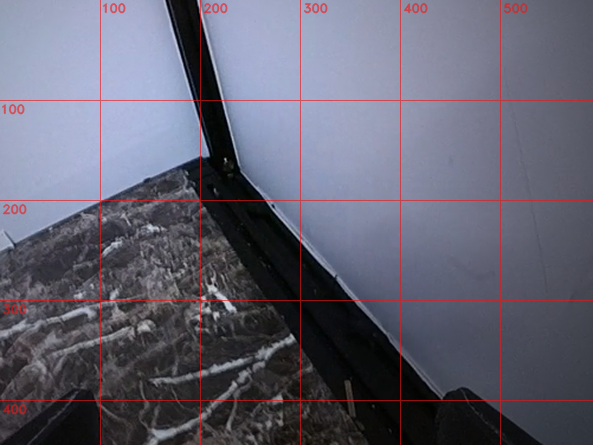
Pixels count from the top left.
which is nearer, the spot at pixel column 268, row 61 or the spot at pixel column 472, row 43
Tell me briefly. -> That's the spot at pixel column 472, row 43.
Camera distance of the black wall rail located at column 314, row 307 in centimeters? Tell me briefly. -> 33.9 centimetres or so.
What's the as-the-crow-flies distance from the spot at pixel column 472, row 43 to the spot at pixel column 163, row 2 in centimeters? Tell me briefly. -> They're about 39.8 centimetres apart.
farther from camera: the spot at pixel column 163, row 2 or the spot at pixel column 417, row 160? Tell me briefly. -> The spot at pixel column 163, row 2 is more distant.
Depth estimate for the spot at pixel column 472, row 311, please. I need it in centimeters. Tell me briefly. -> Close to 22.1 centimetres.
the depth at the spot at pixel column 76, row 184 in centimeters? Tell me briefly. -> Estimated at 47.6 centimetres.
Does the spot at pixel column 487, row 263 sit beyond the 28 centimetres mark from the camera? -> No
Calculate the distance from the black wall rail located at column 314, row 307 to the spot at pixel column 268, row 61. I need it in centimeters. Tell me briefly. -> My estimate is 21.3 centimetres.
